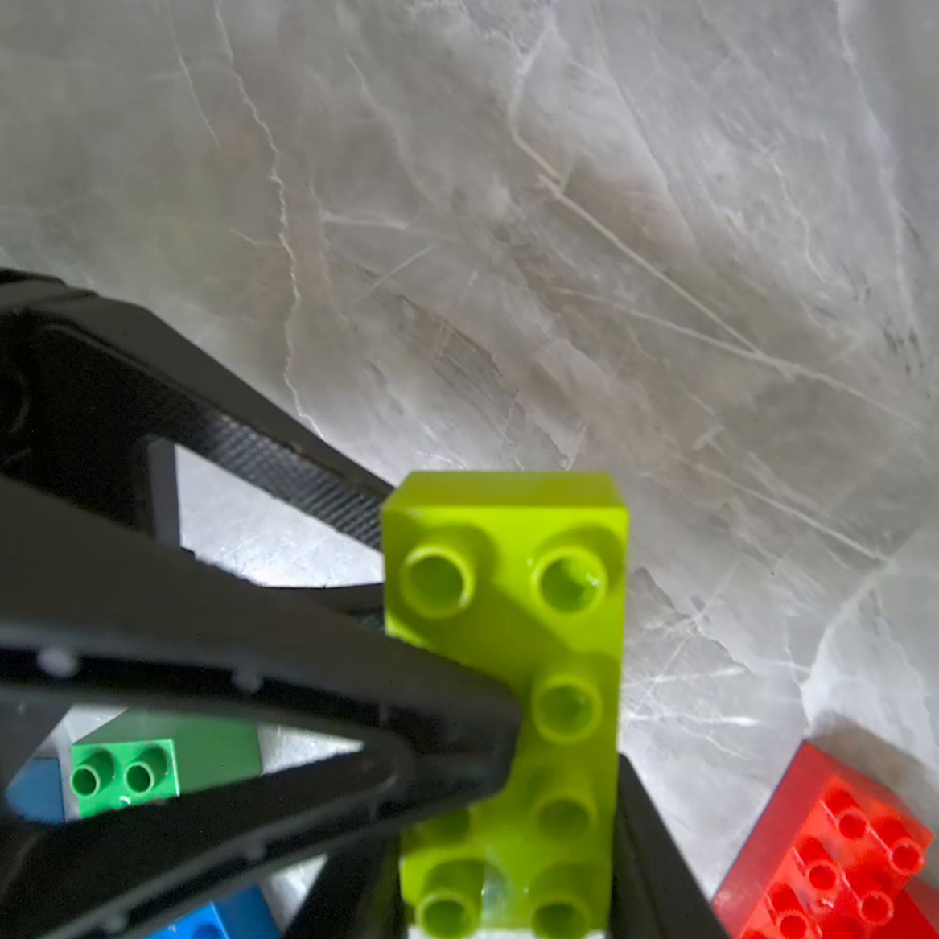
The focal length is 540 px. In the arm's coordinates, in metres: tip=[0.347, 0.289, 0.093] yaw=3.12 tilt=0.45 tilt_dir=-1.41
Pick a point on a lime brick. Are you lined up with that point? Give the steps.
Lime brick: pixel (571, 637)
Where the gripper would land: (508, 785)
Error right in the picture ≈ 0.010 m
Error up in the picture ≈ 0.031 m
Picture right, in the arm's axes = (cos(yaw), sin(yaw)) = (cos(3.12), sin(3.12)) = (-1.000, 0.022)
Picture up, in the arm's axes = (-sin(yaw), cos(yaw)) = (-0.022, -1.000)
Move = error right × picture right + error up × picture up = 0.010 × (-1.000, 0.022) + 0.031 × (-0.022, -1.000) = (-0.011, -0.031) m
Goal = tip + move = (0.347, 0.289) + (-0.011, -0.031) = (0.336, 0.258) m
Distance to move = √((-0.011)² + (-0.031)²) = 0.033 m
Lined up (within 0.02 m)? 0.033 ≥ 0.02, so no
